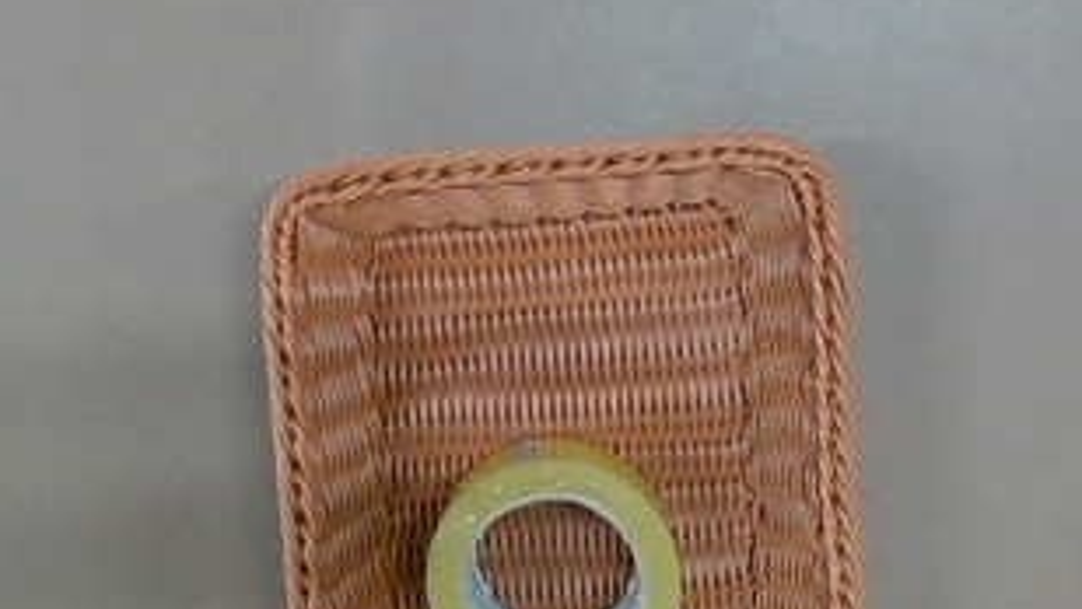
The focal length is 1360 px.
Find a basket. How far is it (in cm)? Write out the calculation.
Position in the image: (642, 299)
Edges: (290, 557), (856, 521)
Apparent size = √((856 − 290)² + (557 − 521)²) = 567 px
Real size ≈ 24.2 cm
Distance = focal length × real size ÷ apparent size = 1360 × 24.2 ÷ 567 = 58.0 cm
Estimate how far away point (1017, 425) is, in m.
0.633
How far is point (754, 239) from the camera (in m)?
0.615
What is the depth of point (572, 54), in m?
0.623
